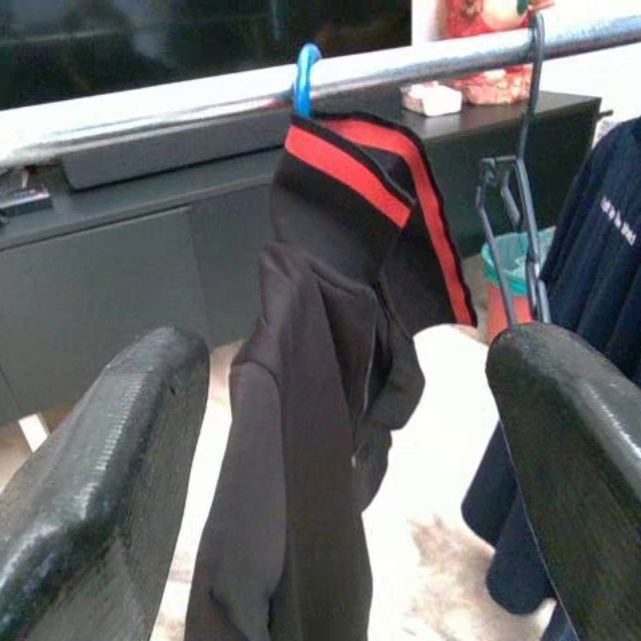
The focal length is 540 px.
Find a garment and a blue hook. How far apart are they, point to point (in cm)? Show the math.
Garment: pixel (638, 273), depth ≈ 47.1 cm
Blue hook: pixel (310, 54), depth ≈ 29.3 cm
Gap in the image plane ≈ 30.6 cm
Depth gap = 47.1 − 29.3 = 17.8 cm
Distance = √(gap in the image plane² + depth gap²) = √(30.6² + 17.8²) = 35.4 cm
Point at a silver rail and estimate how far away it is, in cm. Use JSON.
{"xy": [34, 134], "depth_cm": 26.3}
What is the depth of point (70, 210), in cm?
92.4
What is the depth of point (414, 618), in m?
0.871
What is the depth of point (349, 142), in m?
0.284
